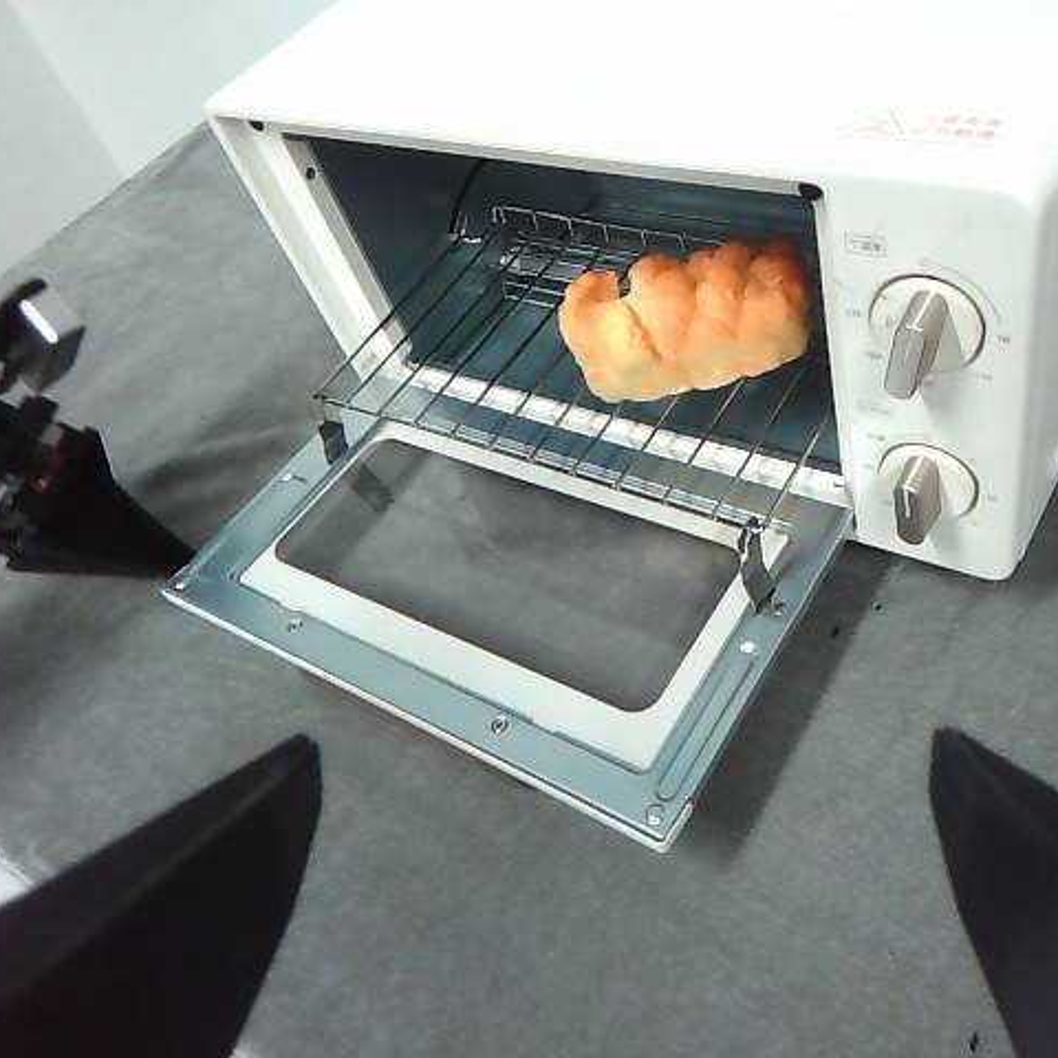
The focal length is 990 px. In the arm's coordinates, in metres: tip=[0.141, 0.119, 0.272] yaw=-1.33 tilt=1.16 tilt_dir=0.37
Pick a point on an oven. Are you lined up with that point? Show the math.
Oven: pixel (783, 91)
Where the gripper would land, going straight down: below the image
Gap right in the image ≈ 0.041 m
Gap up in the image ≈ 0.266 m
Image right, in the arm's axes = (cos(yaw), sin(yaw)) = (cos(-1.33), sin(-1.33)) = (0.238, -0.971)
Image up, in the arm's axes = (-sin(yaw), cos(yaw)) = (0.971, 0.238)
Move = gap right · image right + gap up · image up = 0.041 · (0.238, -0.971) + 0.266 · (0.971, 0.238) = (0.268, 0.023) m
Goal = tip + move = (0.141, 0.119) + (0.268, 0.023) = (0.409, 0.142) m
Length of the move = √(0.268² + 0.023²) = 0.269 m
Lined up (within 0.02 m)? 0.269 ≥ 0.02, so no
